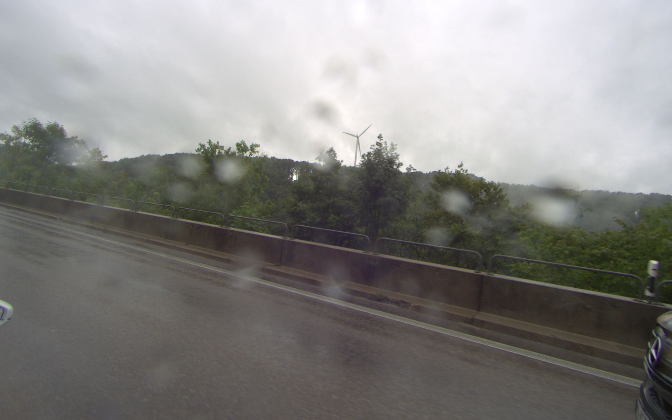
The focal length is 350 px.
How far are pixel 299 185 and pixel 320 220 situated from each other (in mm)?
2020

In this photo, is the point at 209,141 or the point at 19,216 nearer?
the point at 19,216

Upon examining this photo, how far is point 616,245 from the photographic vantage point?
34.3 feet

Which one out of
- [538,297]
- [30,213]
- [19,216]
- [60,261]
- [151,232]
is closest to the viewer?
[538,297]

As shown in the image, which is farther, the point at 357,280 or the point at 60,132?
the point at 60,132

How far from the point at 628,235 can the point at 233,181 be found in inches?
666

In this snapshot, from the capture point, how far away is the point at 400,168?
47.1 ft

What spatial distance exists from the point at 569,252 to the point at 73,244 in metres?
14.1

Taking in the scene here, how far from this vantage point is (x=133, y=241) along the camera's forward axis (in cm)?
1089

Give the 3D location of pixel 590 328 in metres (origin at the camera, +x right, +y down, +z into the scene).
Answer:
(4.23, 1.75, 5.77)

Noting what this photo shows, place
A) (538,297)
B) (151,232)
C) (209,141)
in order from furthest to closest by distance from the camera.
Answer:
(209,141)
(151,232)
(538,297)

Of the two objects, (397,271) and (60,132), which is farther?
(60,132)

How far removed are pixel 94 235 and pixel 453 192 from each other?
14.6 meters

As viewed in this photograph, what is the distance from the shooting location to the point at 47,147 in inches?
1111

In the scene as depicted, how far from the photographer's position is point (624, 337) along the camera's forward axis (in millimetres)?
5570

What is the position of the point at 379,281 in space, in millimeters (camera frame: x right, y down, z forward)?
(937, 1337, 7763)

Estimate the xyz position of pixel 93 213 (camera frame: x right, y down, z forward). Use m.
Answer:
(-10.06, -0.22, 14.27)

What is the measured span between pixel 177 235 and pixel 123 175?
1400 inches

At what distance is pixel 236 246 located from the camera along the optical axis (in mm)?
10070

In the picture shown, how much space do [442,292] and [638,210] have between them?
1031 centimetres

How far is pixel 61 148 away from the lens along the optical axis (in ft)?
91.4

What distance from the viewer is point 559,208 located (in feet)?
61.1

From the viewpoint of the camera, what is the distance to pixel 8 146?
143 feet
